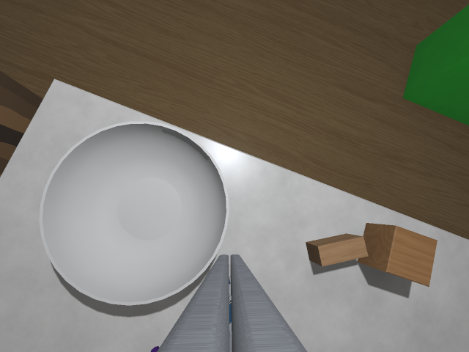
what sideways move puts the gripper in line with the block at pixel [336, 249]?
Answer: 13.2cm to the right
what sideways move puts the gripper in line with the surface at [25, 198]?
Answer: 25.1cm to the left
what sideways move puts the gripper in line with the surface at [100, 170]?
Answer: 15.6cm to the left
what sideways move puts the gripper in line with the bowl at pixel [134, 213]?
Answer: 11.9cm to the left
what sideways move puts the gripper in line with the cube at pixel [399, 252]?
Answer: 20.0cm to the right
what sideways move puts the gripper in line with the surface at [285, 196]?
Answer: 7.9cm to the right
